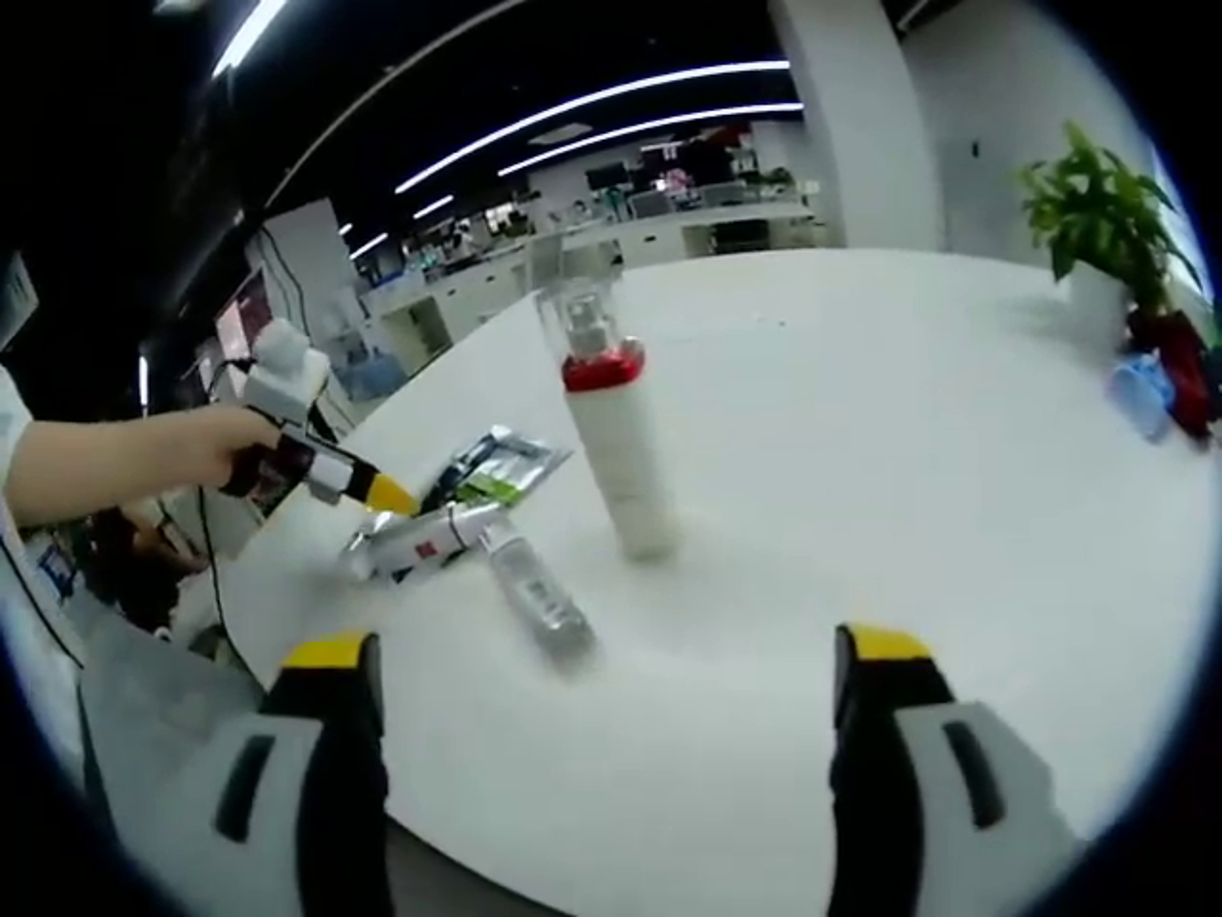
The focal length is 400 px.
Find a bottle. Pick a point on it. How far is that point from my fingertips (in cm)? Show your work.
Where the fingertips would meet: at (640, 619), depth: about 12.8 cm
Bottle: at (600, 362), depth: about 17.8 cm
Forward = object depth - fingertip depth = 17.8 - 12.8 = 5.0 cm
Right of the fingertips: about -1.4 cm
Down from the fingertips: about -9.8 cm
Distance = sqrt(forward^2 + right^2 + down^2) = sqrt(5.0^2 + (-1.4)^2 + (-9.8)^2) = 11.1 cm
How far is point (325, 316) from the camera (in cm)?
348.1
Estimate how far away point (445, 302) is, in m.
2.744
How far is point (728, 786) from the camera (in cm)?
12.3
